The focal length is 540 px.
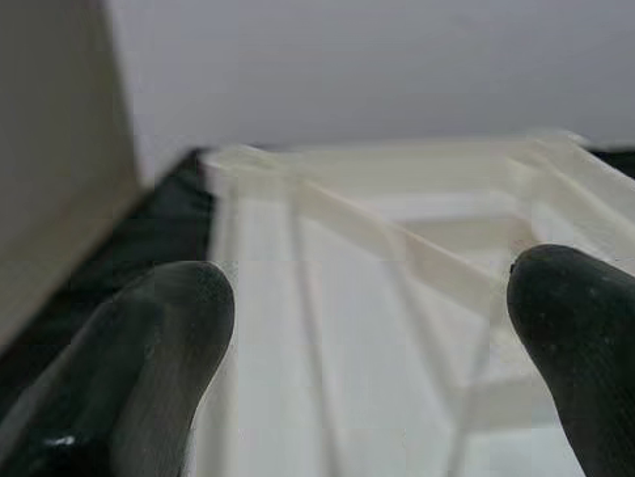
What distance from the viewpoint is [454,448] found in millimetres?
211

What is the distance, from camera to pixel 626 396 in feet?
0.220

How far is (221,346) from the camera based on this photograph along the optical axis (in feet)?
0.324

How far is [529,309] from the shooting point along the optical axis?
94 mm

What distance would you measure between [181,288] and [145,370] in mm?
22

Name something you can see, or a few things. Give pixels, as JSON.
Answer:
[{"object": "tabletop", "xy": [181, 216]}]

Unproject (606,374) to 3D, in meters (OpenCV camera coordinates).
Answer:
(0.039, 0.018, 0.071)

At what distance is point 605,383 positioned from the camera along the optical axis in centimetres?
7.1

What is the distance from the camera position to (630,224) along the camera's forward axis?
349mm

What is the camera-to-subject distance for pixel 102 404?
0.059m

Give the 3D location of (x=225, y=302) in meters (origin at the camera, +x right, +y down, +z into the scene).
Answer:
(-0.017, 0.012, 0.101)

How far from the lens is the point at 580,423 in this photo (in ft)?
0.253
